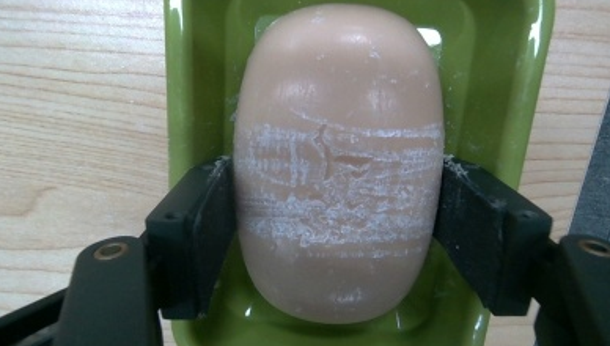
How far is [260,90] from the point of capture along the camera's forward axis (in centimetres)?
7.3

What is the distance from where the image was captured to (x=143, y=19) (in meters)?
0.115

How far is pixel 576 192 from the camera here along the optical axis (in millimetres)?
122

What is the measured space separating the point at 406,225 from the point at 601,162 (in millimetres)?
982

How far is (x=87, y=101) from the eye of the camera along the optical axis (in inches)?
4.84

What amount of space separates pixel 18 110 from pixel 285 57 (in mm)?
113

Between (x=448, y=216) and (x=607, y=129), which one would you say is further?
(x=607, y=129)

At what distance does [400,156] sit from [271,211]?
0.103 ft

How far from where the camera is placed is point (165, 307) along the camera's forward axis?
0.069m

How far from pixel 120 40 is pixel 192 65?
0.040 m

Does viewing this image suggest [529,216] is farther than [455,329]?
No

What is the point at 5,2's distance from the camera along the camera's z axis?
0.384 feet

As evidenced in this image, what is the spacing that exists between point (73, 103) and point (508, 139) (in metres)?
0.142

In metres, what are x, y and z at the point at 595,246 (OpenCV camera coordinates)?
(0.054, 0.014, 0.061)

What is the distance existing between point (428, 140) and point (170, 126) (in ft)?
0.237

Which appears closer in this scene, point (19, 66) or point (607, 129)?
point (19, 66)

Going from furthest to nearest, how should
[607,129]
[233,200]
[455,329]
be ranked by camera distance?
1. [607,129]
2. [455,329]
3. [233,200]

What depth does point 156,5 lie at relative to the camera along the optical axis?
114 millimetres

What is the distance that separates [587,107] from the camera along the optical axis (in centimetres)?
11.5

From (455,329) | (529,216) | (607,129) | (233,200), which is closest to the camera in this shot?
(529,216)

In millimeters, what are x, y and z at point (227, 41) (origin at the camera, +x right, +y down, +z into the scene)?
(-25, -43, 112)

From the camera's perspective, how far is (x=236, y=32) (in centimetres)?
11.0

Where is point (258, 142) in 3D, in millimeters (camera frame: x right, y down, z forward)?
(-10, -7, 75)
